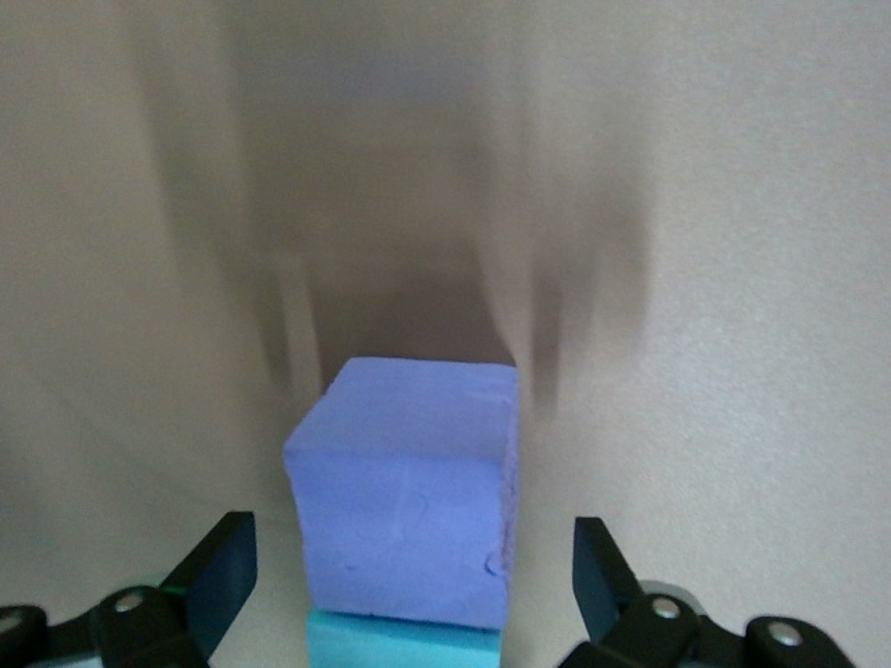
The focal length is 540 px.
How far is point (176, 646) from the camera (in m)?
0.085
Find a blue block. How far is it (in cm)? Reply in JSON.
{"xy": [400, 462], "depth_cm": 13.6}
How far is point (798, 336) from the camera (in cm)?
15.8
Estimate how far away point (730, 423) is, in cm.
17.3
